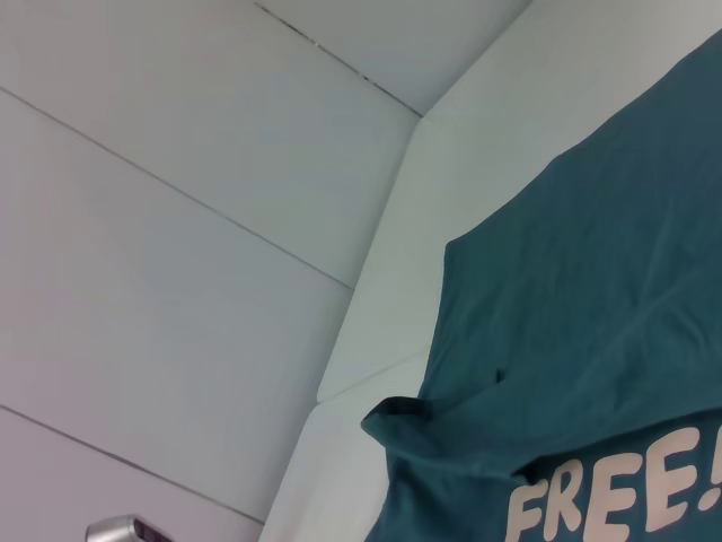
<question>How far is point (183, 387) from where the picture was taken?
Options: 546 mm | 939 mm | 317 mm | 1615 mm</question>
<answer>939 mm</answer>
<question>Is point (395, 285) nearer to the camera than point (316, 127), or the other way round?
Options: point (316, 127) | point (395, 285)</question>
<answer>point (395, 285)</answer>
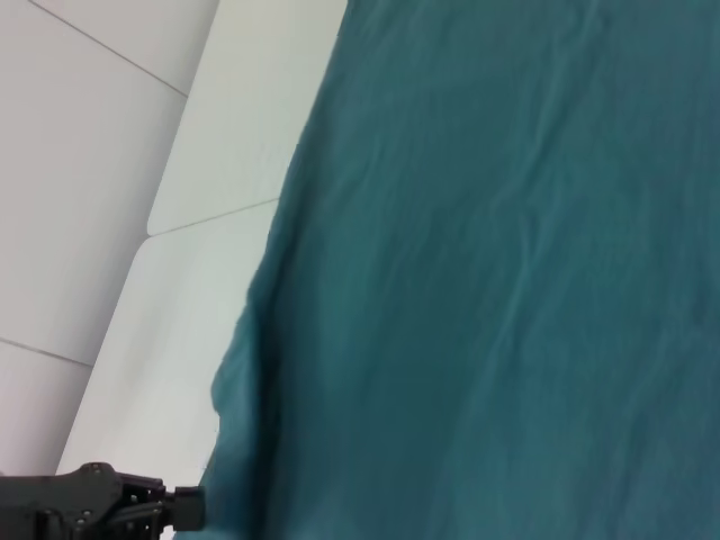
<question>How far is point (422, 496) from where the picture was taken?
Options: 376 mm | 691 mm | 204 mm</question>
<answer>376 mm</answer>
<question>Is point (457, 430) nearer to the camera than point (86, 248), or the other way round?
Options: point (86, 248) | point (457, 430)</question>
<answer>point (457, 430)</answer>
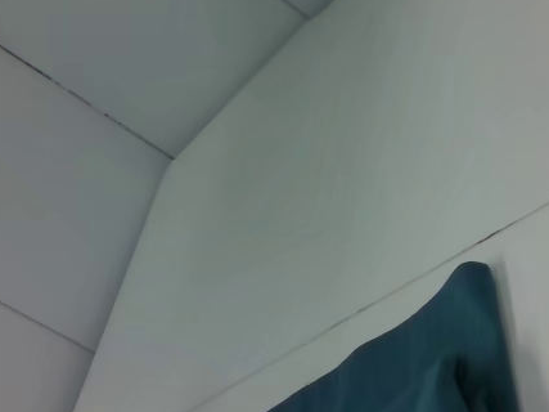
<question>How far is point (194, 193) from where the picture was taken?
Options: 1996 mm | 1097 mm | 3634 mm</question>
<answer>1097 mm</answer>
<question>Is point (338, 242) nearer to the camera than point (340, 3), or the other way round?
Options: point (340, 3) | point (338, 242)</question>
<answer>point (338, 242)</answer>
